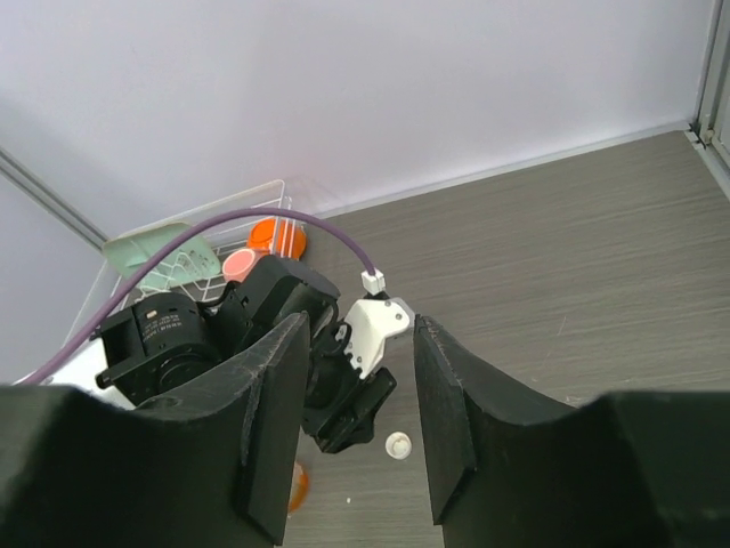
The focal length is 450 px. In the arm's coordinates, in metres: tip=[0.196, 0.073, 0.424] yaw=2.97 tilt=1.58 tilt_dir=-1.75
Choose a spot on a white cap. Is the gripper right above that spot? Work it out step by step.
White cap: pixel (399, 445)
Going straight down, the gripper lands at: (525, 544)
Error right in the picture ~ -0.126 m
Error up in the picture ~ 0.113 m
Picture right, in the arm's axes = (cos(yaw), sin(yaw)) = (cos(2.97), sin(2.97)) = (-0.985, 0.171)
Picture up, in the arm's axes = (-sin(yaw), cos(yaw)) = (-0.171, -0.985)
Move = error right * picture right + error up * picture up = -0.126 * (-0.985, 0.171) + 0.113 * (-0.171, -0.985) = (0.105, -0.133) m
Goal = tip + move = (0.196, 0.073) + (0.105, -0.133) = (0.301, -0.060) m
Length of the move = sqrt(0.105**2 + (-0.133)**2) = 0.169 m
Lined up (within 0.02 m)? 0.169 >= 0.02, so no
